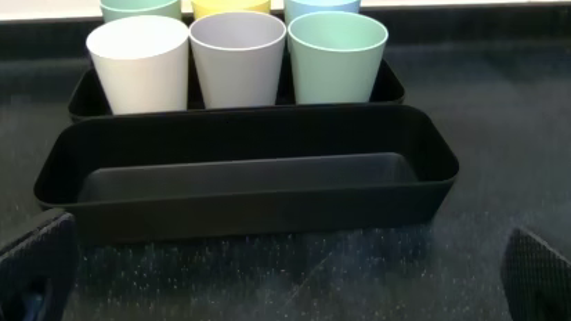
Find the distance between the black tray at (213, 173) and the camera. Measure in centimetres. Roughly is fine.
Approx. 35 centimetres
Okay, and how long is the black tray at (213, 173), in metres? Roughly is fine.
Approx. 0.27 metres
